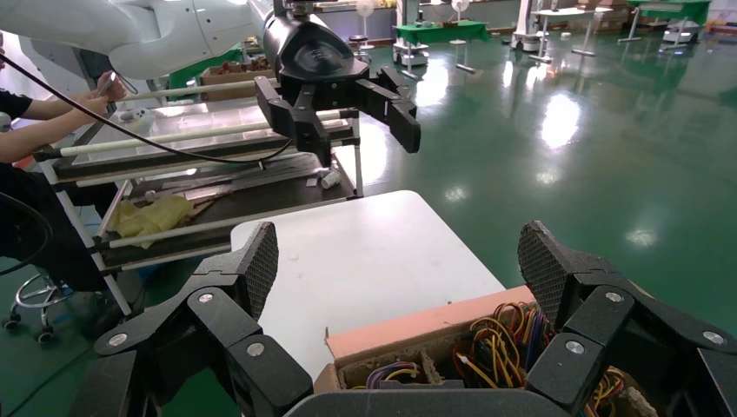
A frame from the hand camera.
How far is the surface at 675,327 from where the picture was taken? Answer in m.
0.088 m, roughly.
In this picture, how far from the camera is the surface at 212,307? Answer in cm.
Around 9.5 cm.
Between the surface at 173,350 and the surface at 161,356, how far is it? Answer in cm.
Straight line: 0.3 cm.
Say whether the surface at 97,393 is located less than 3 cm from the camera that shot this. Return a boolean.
false
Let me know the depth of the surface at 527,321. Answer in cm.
Approximately 42.7 cm.
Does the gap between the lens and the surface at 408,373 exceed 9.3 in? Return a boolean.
true
